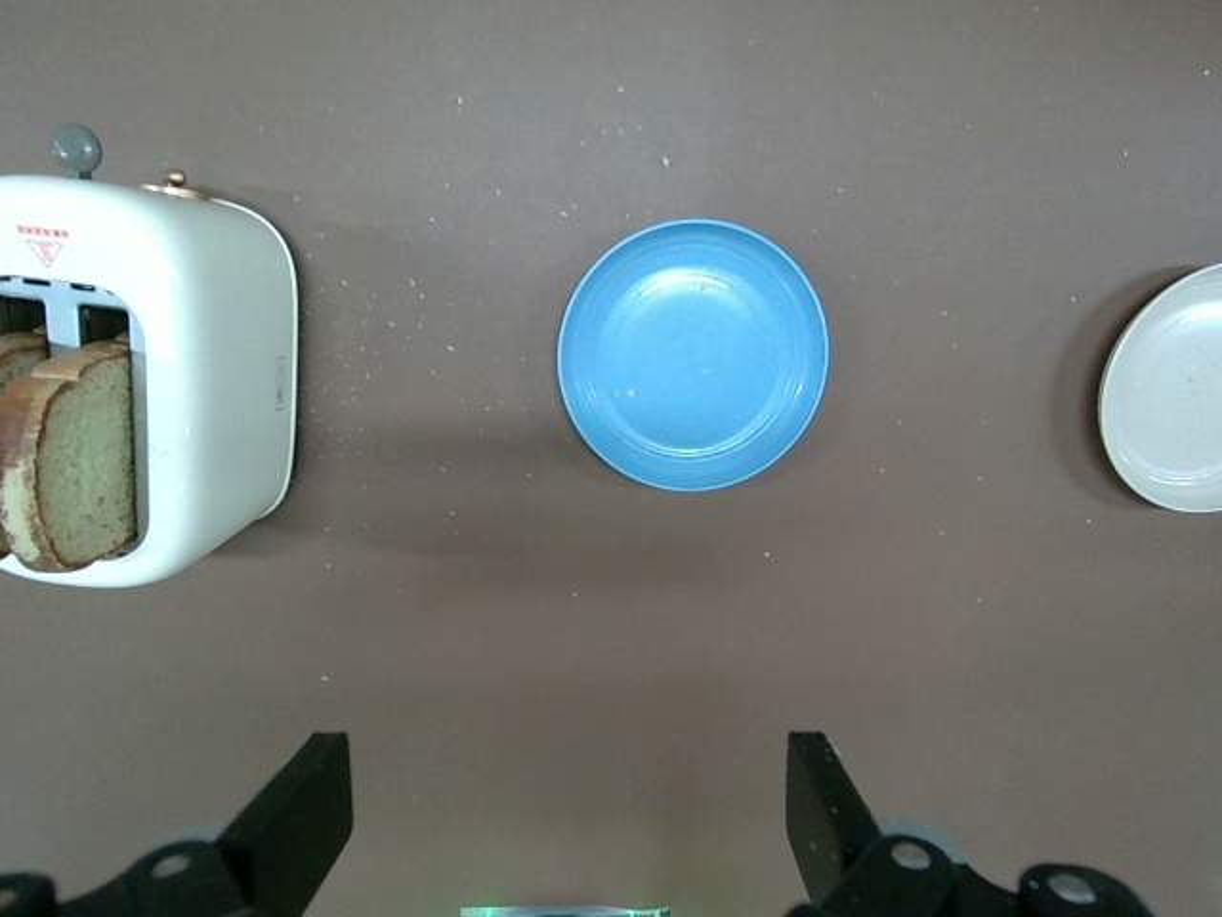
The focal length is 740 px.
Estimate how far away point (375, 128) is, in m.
0.51
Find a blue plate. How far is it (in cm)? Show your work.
Location: (692, 356)
Edges: (596, 453), (790, 258)
Size in the image = sqrt((790 - 596)^2 + (453 - 258)^2) = 275 px
Real size ≈ 19.9 cm
Depth = focal length * real size / size in the image = 740 * 19.9 / 275 = 53.5 cm
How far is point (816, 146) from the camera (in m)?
0.53
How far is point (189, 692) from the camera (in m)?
0.61
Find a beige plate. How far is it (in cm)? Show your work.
Location: (1165, 392)
Edges: (1159, 293), (1159, 505)
Size in the image = 505 - 293 = 212 px
Real size ≈ 17.1 cm
Depth = focal length * real size / size in the image = 740 * 17.1 / 212 = 59.7 cm
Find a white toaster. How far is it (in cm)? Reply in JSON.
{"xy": [212, 365], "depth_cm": 41.3}
